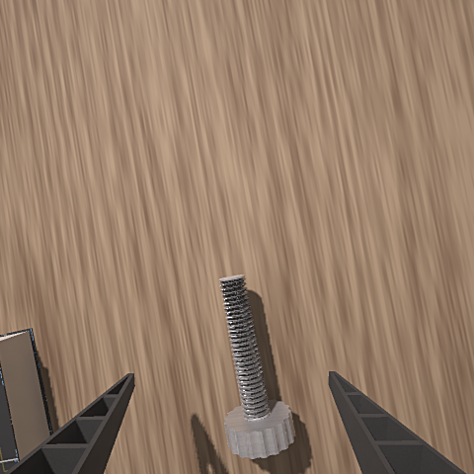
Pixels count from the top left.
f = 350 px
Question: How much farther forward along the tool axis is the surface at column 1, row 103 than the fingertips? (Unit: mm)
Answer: approx. 99 millimeters

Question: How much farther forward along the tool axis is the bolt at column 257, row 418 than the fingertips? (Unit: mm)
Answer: approx. 8 millimeters

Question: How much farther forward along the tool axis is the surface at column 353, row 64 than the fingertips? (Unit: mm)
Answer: approx. 72 millimeters

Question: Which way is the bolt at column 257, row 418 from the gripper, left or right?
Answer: right

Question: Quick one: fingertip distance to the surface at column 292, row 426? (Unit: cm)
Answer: approx. 4.9 centimeters

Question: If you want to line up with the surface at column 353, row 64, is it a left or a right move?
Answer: right

